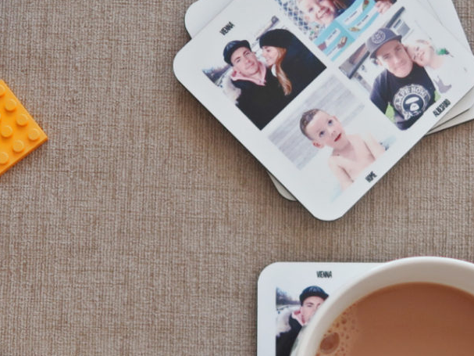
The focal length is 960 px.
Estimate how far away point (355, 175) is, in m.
0.372
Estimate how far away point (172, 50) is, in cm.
37.8
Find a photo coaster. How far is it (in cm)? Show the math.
Pixel: (328, 71)
Edge pixels: (189, 42), (467, 102)
Size in pixels = sqrt((467 - 189)**2 + (102 - 42)**2) = 284 px
True size ~ 11.1 cm
Distance from the camera = focal length * true size / size in pixels = 960 * 11.1 / 284 = 37.5 cm
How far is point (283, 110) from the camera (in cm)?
37.3
